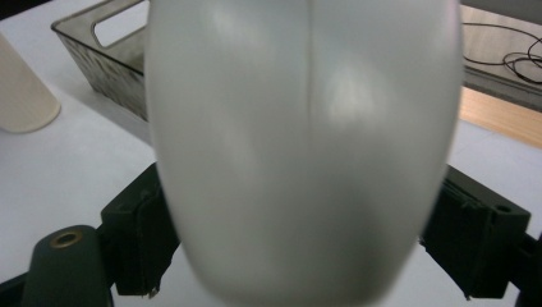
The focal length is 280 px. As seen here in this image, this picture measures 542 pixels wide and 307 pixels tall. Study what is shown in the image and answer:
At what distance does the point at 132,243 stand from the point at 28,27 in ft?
1.66

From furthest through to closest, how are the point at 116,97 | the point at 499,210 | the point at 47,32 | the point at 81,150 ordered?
the point at 47,32, the point at 116,97, the point at 81,150, the point at 499,210

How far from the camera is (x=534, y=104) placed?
0.32 metres

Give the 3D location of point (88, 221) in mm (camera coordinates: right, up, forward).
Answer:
(-149, -56, 226)

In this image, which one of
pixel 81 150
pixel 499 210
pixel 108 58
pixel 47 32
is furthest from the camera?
pixel 47 32

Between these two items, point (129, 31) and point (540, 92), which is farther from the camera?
point (129, 31)

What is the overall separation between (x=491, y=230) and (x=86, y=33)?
0.35m

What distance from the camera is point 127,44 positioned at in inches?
12.57

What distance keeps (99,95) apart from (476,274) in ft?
1.20

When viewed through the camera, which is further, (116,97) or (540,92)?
(540,92)

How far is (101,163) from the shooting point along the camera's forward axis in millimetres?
261

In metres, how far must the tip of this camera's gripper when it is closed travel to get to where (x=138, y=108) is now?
0.22

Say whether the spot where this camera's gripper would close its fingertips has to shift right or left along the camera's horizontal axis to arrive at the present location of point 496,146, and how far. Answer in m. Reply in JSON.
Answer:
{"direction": "right", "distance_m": 0.221}

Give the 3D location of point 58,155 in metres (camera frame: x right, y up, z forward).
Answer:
(-0.205, -0.002, 0.266)

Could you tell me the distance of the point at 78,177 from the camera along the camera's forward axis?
252 mm

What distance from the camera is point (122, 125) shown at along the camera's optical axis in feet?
0.95

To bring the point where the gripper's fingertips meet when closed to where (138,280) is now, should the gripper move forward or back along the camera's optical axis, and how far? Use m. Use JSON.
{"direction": "back", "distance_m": 0.045}

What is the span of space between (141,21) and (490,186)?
48.3 centimetres

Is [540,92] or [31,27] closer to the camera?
[540,92]

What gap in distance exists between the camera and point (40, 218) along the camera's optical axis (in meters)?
0.23

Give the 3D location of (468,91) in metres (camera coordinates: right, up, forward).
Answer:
(0.242, 0.075, 0.337)

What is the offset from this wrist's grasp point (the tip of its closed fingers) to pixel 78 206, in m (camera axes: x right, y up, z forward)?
(-0.172, -0.039, 0.122)

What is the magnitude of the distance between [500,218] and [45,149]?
34.4 cm

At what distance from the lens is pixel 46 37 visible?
1.268ft

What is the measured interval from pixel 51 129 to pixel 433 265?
37.6 cm

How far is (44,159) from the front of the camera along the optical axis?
0.26 metres

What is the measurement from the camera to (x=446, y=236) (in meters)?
0.07
